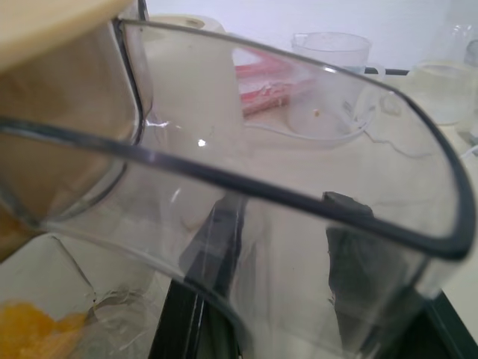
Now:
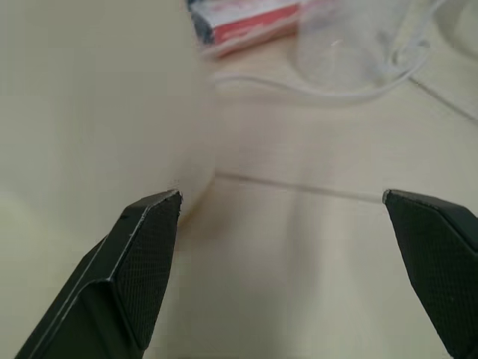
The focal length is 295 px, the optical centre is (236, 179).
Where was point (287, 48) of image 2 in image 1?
[281, 112]
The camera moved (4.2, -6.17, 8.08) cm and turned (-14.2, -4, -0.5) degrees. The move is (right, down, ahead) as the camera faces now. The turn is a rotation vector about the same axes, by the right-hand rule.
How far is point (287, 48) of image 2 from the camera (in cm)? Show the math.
Match in image 1: (281, 112)
Lens distortion: small
Corrected for the turn = (281, 112) rotated by (14.2, 4, 0.5) degrees = (309, 28)
Shift in x = 309 - 287 = 22 px
Pixels from centre = 309 - 236 = 73 px
Depth = (focal length * move right - pixels from centre * move ahead) / shift = (295 * 4.2 - 73 * 8.08) / 22 = (1239 - 589.84) / 22 = 649.16 / 22 = 29.5 cm
